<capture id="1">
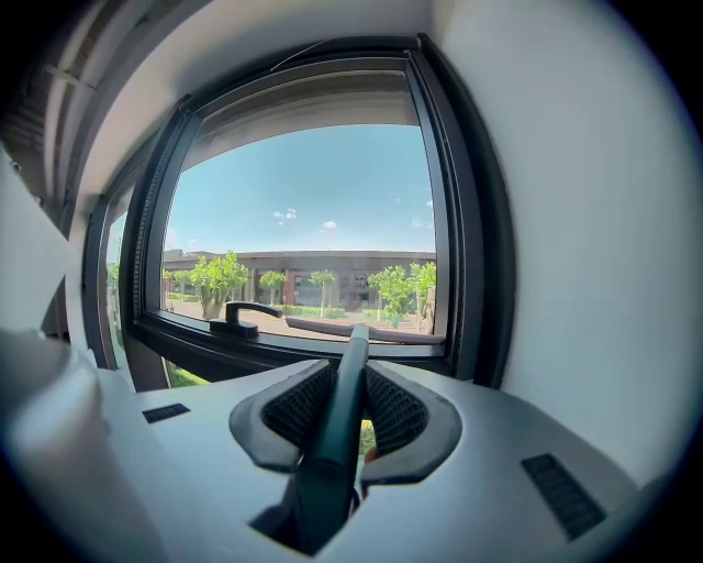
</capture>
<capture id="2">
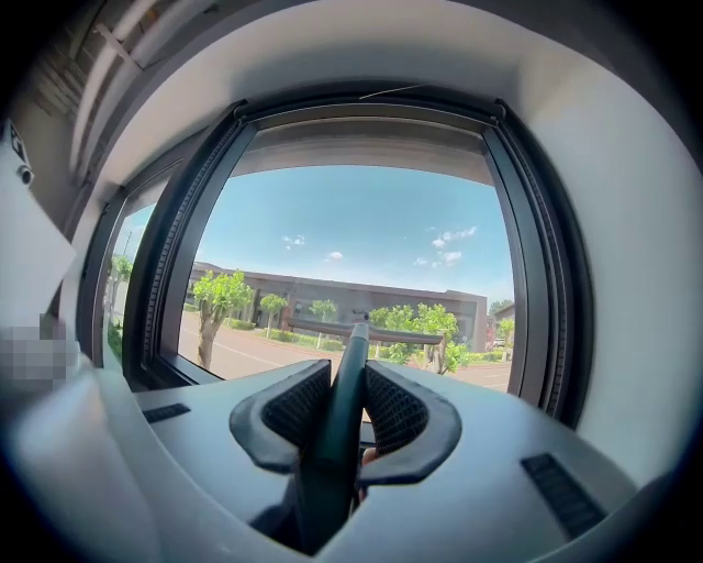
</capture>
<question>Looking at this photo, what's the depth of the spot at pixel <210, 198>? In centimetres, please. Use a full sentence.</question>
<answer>In camera coordinates, the spot at pixel <210, 198> has a depth of 34.9 cm.</answer>
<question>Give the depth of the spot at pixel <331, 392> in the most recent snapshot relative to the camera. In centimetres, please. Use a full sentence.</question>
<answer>The z-distance from the camera to the spot at pixel <331, 392> in the most recent snapshot is 9.5 cm.</answer>
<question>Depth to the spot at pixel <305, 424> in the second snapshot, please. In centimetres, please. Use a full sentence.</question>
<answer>Judging by eye, the spot at pixel <305, 424> in the second snapshot is 7.2 cm from the camera.</answer>
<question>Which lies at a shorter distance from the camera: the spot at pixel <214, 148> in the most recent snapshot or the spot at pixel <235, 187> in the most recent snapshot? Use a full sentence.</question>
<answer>Looking at the spot at pixel <214, 148> in the most recent snapshot and the spot at pixel <235, 187> in the most recent snapshot, what sits nearer the lens is the spot at pixel <214, 148> in the most recent snapshot.</answer>
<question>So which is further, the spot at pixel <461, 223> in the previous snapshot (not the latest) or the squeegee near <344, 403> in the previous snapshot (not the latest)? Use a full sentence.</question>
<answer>Checking the spot at pixel <461, 223> in the previous snapshot (not the latest) against the squeegee near <344, 403> in the previous snapshot (not the latest), the farther from the camera turns out to be the spot at pixel <461, 223> in the previous snapshot (not the latest).</answer>
